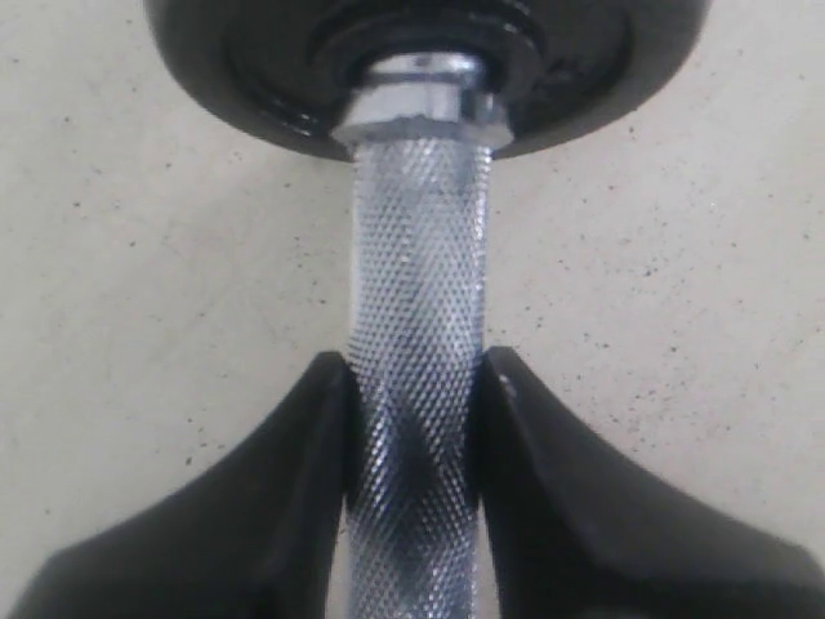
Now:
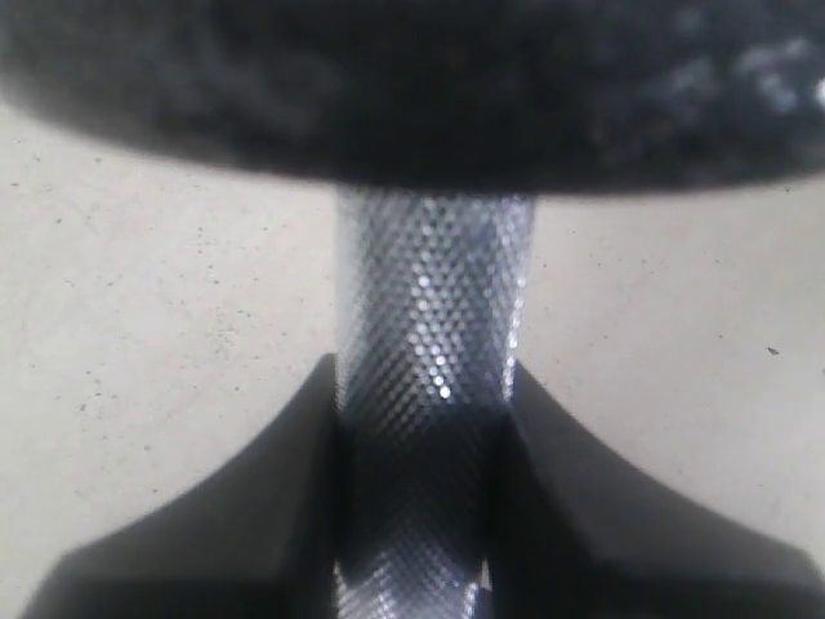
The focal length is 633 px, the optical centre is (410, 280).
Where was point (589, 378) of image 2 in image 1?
[808, 383]
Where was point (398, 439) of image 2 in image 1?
moved
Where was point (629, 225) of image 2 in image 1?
out of view
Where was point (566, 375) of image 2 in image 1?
[775, 382]
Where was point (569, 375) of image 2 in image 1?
[779, 382]
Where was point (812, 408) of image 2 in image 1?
out of view
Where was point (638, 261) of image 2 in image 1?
out of view
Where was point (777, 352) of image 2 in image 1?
out of view
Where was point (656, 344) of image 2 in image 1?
out of view
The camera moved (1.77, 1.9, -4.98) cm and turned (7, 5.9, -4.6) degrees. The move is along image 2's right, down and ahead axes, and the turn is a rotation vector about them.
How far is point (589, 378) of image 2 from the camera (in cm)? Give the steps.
In image 1: (808, 383)
Lens distortion: small
Corrected for the turn = (808, 383) rotated by (-7, -5.9, 4.6) degrees = (720, 485)
Shift in x = 720 − 589 = 131 px
Pixels from centre = 720 − 410 = 310 px
Depth = (focal length × move right − pixels from centre × move ahead) ÷ shift = (633 × 1.77 − 310 × (-4.98)) ÷ 131 = (1120.41 − (-1543.8)) ÷ 131 = 2664.21 ÷ 131 = 20.3 cm
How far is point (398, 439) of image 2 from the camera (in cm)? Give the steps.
In image 1: it moved, so can't triangulate
Depth by eye ≈ 9.3 cm
